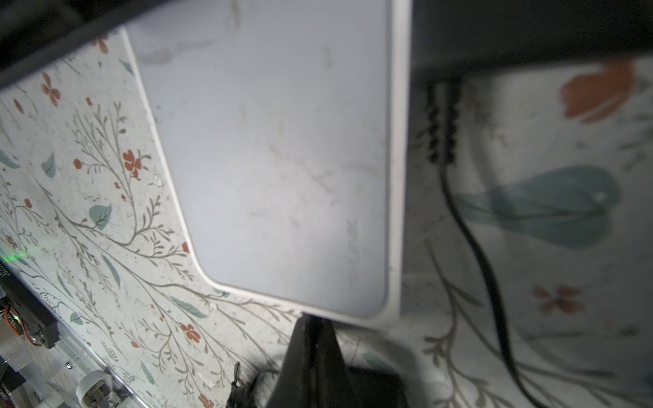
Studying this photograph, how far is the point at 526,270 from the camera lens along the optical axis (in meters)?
0.062

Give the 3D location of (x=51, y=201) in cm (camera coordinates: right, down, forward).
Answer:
(-18.4, 0.2, 16.0)

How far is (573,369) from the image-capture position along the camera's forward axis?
6.7 cm

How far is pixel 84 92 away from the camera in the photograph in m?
0.107

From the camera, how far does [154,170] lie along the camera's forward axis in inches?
4.22

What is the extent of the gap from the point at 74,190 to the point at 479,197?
21.0cm

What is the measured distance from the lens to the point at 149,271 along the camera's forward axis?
141 millimetres

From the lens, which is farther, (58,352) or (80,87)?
(58,352)

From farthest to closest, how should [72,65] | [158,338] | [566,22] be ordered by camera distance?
[158,338] > [72,65] > [566,22]

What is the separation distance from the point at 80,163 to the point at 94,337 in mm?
200

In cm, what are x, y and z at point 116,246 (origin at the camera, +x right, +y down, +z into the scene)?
(-12.7, 2.9, 14.7)

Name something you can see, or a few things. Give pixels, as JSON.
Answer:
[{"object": "switch", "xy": [275, 158]}]

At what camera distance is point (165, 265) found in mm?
132

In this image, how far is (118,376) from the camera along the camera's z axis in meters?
0.245

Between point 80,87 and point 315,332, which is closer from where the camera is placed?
point 315,332

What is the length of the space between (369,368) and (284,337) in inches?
1.62

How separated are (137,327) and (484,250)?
23.2 centimetres

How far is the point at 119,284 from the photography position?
0.164m
